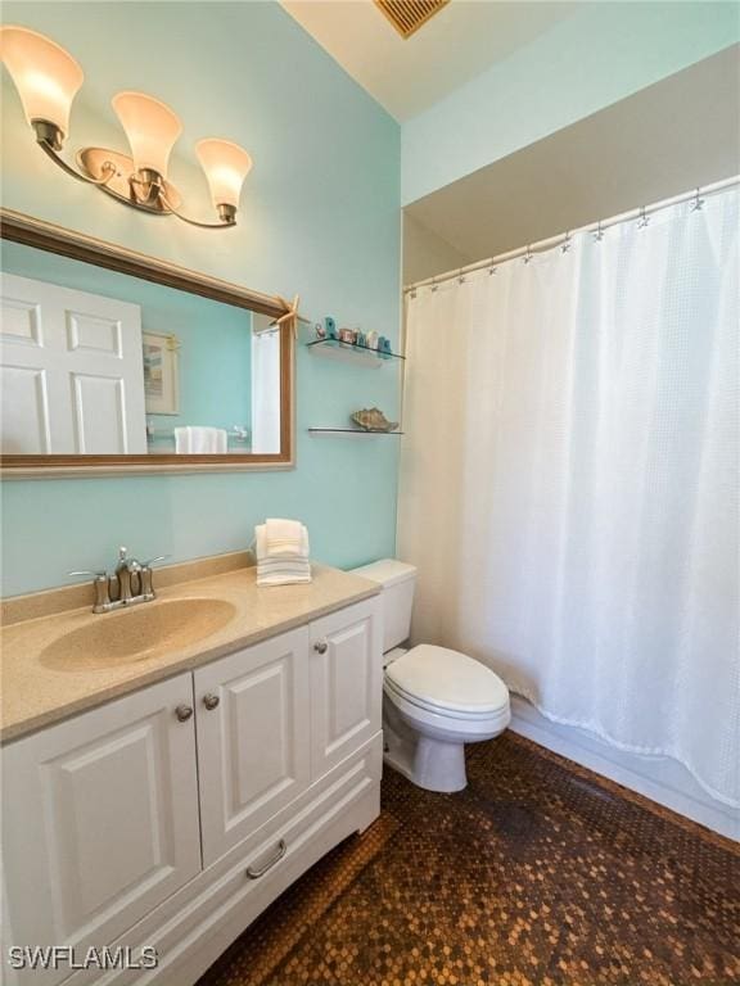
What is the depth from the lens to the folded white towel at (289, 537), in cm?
128.4
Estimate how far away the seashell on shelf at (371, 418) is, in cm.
170.4
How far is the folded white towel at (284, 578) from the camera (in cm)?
123.4
